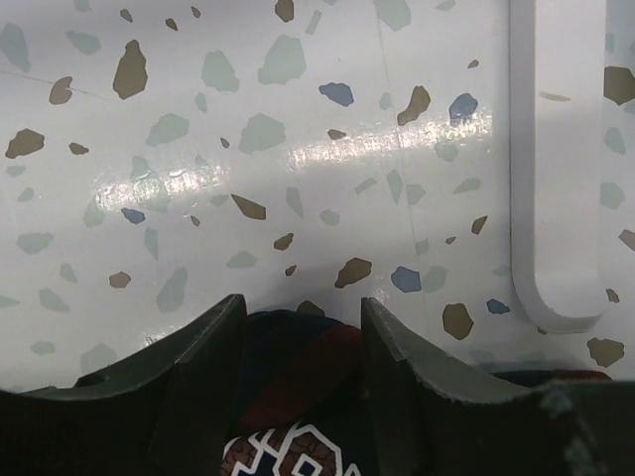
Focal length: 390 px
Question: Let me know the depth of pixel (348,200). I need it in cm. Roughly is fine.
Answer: 18

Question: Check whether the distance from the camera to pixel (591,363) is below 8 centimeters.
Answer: Nope

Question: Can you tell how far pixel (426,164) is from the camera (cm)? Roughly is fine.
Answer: 18

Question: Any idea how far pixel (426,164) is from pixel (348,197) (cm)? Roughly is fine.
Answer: 4

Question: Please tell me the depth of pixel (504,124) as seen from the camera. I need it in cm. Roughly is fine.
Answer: 18

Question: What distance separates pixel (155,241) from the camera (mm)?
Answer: 181

